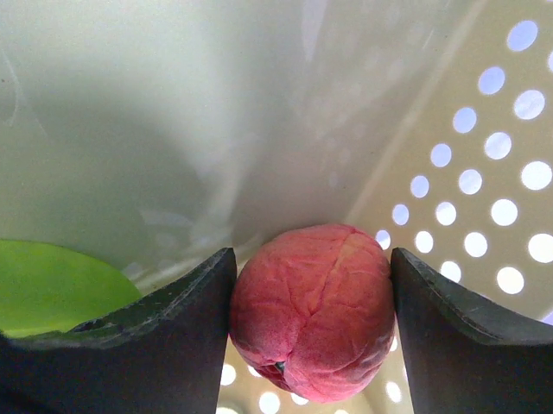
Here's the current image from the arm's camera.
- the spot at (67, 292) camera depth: 4.7 inches
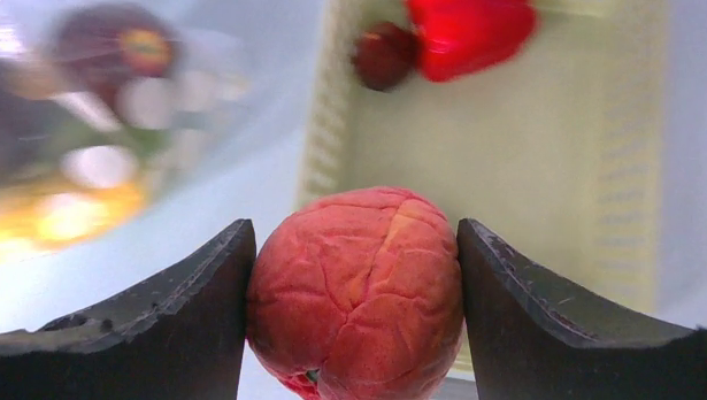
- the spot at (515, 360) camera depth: 3.7 inches
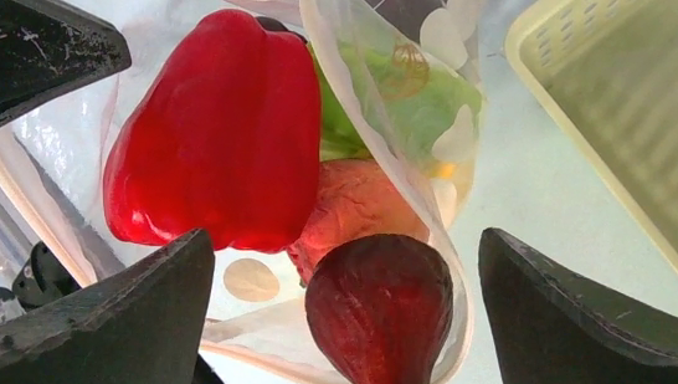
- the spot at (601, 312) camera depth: 3.4 inches
